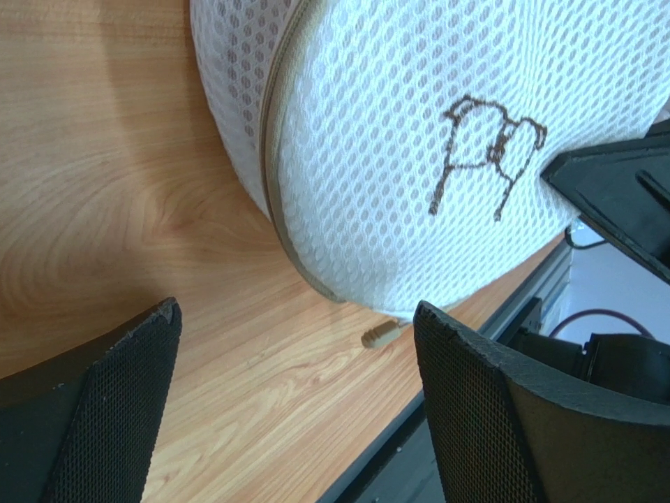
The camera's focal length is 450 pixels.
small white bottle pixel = can't see any small white bottle
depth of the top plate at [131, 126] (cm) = top plate not visible
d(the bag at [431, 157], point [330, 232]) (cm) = 4.0
